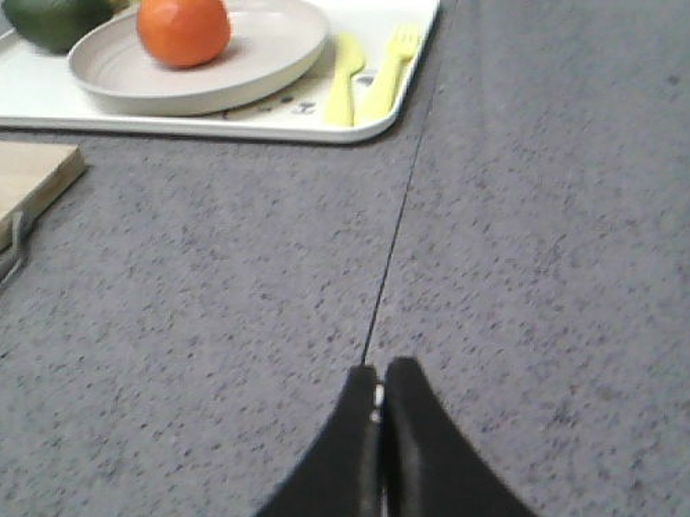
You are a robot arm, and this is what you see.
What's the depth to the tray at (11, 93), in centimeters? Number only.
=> 54.2
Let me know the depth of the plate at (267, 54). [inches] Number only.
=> 22.1
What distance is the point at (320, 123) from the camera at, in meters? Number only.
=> 0.462
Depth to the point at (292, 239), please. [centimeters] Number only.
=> 37.0
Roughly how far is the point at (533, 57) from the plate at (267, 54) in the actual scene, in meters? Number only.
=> 0.216
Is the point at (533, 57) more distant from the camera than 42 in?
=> no
